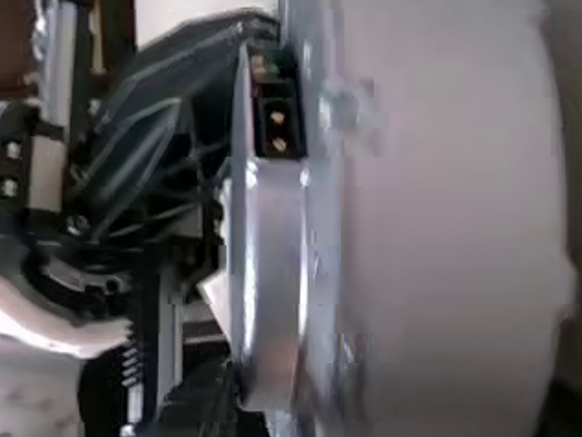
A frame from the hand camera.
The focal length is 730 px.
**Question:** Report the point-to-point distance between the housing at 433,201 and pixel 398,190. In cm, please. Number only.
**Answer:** 0.3

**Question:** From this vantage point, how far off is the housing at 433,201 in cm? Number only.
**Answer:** 7.0

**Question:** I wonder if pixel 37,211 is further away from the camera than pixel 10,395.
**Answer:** no

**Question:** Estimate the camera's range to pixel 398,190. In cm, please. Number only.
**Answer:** 6.9

